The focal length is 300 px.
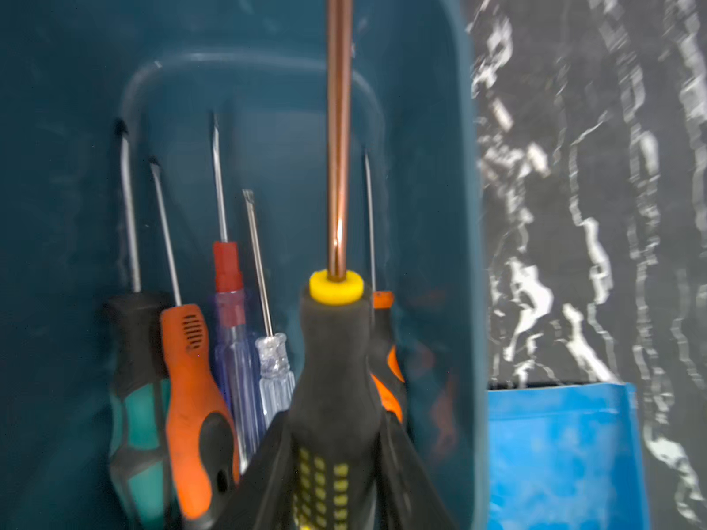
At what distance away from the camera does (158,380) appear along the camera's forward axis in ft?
0.399

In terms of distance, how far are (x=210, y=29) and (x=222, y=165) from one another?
0.057m

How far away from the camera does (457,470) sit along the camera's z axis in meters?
0.123

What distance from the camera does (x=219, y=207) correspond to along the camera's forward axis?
0.145 m

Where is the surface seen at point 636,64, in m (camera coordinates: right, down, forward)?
(0.192, -0.128, 0.212)

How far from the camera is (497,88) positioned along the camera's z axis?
0.620ft

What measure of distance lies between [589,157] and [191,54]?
0.803 ft

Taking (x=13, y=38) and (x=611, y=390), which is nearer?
(x=13, y=38)

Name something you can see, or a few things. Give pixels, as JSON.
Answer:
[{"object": "screwdriver", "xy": [338, 348]}, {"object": "teal storage box", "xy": [36, 193]}]

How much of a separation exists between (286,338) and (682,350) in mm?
269

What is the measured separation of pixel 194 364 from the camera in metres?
0.125

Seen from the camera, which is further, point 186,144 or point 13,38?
point 186,144

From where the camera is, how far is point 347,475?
6.4 cm

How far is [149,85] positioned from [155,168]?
0.039 metres

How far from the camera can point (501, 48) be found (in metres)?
0.190

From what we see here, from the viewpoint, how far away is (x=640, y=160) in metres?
0.212

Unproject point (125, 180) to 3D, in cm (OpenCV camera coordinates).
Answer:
(-10.8, -3.8, 13.4)

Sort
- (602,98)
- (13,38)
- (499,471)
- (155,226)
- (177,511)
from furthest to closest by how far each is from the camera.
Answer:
(602,98) → (499,471) → (155,226) → (177,511) → (13,38)
